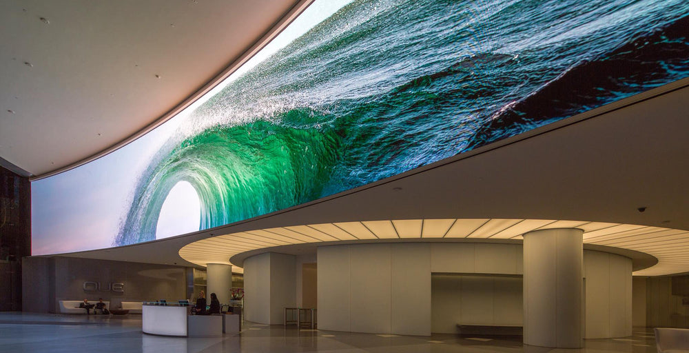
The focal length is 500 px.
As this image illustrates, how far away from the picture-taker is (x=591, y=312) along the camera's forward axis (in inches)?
679

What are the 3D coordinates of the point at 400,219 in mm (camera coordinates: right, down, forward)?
(1342, 1029, 11938)

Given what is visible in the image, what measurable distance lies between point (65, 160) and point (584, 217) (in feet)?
69.8

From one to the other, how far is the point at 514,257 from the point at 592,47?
13.1 m

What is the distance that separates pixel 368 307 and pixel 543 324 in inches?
237

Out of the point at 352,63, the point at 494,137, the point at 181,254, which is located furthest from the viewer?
the point at 181,254

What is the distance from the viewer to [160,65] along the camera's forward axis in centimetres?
1212

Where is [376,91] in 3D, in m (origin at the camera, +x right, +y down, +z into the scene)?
(0.54, -1.44, 8.45)

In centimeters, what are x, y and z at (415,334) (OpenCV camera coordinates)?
(234, 524, 1655)

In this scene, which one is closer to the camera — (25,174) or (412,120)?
(412,120)

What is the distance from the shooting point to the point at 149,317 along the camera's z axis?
15.6 m

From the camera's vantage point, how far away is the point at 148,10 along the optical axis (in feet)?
30.6

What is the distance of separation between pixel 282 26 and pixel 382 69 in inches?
138

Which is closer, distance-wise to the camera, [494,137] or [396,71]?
[494,137]

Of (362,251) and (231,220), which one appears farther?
(362,251)

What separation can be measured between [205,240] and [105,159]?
22.4ft

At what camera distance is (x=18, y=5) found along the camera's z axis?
28.9ft

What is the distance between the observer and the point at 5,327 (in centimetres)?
1709

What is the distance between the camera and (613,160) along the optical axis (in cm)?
673

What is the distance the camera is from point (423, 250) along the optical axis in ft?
55.8

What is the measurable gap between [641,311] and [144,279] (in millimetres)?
31382

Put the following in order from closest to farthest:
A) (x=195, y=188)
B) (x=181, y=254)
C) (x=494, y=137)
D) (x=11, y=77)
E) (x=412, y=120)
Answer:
(x=494, y=137)
(x=412, y=120)
(x=11, y=77)
(x=195, y=188)
(x=181, y=254)

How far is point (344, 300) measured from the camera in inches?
697
